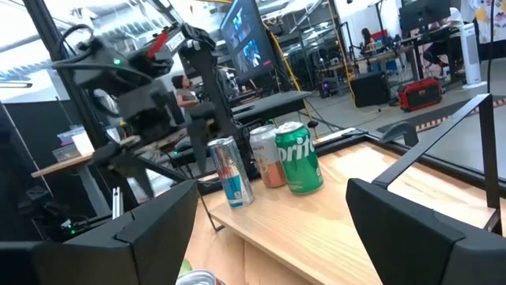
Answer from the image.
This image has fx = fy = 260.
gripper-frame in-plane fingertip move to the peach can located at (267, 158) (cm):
right: 2.2 / down: 15.5
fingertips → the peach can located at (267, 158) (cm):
41.1
